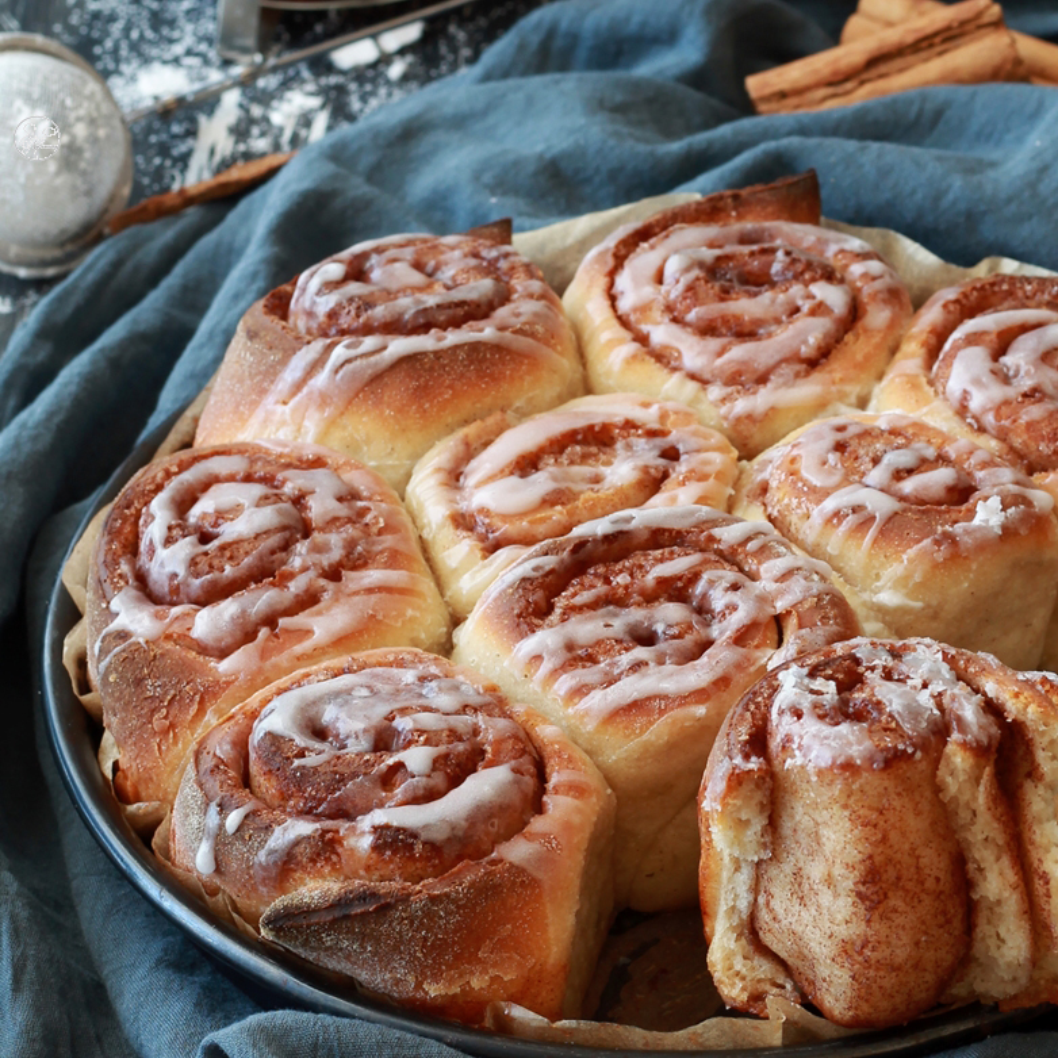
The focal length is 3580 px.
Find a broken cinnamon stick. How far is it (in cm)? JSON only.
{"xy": [896, 61], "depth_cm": 97.0}
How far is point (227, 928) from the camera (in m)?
0.693
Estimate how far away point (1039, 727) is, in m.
0.679
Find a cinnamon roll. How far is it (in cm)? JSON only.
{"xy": [403, 838], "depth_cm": 68.9}
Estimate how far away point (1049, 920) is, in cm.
67.9
